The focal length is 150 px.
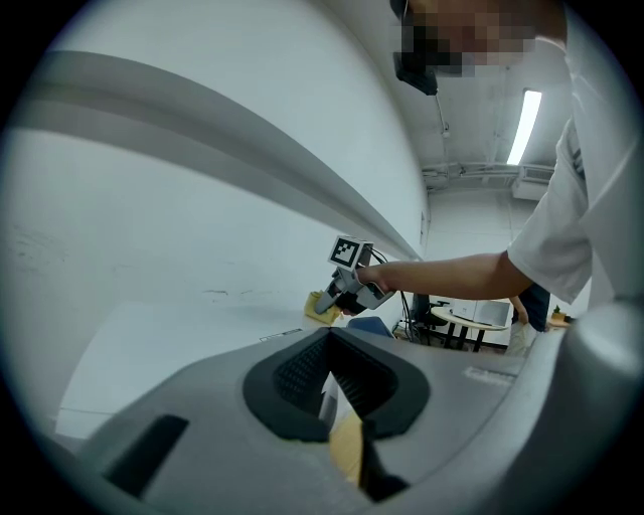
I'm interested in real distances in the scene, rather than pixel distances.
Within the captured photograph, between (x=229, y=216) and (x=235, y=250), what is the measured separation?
114mm

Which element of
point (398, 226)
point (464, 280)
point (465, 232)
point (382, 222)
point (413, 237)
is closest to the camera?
point (464, 280)

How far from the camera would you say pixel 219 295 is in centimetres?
42.7

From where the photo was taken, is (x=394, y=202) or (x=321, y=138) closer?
(x=321, y=138)

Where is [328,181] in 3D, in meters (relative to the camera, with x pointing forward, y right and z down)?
(0.649, 0.018, -0.340)

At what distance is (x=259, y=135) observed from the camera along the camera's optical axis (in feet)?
1.272

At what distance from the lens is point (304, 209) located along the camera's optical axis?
0.670 m

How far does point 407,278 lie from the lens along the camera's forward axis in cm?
26.8

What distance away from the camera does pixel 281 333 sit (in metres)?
0.620

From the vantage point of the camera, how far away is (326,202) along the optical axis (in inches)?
30.71

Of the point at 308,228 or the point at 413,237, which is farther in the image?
the point at 413,237

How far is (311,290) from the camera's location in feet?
2.441

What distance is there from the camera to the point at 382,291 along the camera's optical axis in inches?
11.38

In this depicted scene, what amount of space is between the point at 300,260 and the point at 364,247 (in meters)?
0.420

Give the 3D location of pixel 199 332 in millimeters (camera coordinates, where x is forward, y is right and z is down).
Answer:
(374, -399, 245)

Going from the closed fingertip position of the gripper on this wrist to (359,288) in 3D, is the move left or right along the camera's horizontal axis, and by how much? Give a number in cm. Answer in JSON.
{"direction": "right", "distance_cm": 6.2}

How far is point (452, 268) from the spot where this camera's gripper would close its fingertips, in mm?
249

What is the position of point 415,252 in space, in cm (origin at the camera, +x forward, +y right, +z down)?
(209.2, 136.5, -4.8)

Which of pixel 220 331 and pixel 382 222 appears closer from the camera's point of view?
pixel 220 331

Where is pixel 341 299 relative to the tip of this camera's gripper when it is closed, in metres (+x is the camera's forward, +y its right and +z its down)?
(0.223, 0.031, 0.044)

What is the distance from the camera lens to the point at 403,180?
1.321 m

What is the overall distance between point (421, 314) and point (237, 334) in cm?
267.3

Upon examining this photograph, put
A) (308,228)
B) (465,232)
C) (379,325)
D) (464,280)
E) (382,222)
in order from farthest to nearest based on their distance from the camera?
1. (465,232)
2. (382,222)
3. (379,325)
4. (308,228)
5. (464,280)

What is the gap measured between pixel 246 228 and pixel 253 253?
0.092 m

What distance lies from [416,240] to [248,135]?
2.220 m

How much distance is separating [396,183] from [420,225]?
4.494 feet

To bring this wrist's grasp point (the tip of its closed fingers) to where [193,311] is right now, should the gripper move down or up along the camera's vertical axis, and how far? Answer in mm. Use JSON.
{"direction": "down", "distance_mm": 116}
